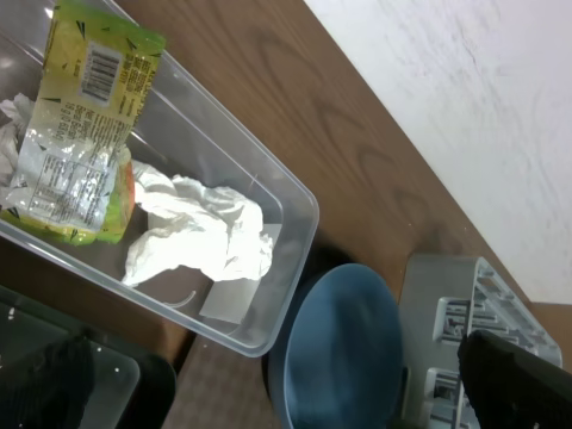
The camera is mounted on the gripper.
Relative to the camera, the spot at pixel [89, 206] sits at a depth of 22.4 cm.
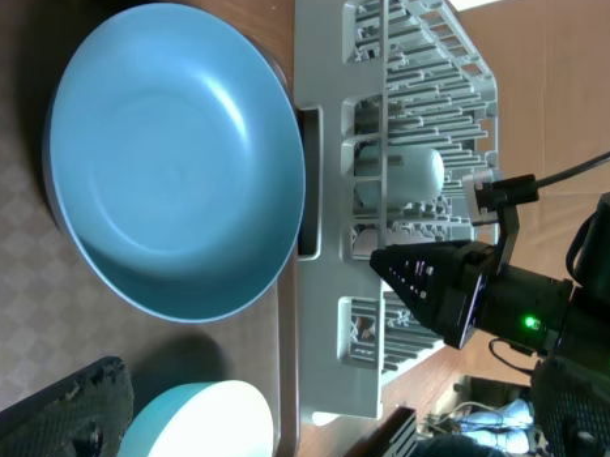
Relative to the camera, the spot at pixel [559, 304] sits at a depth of 28.4 cm.
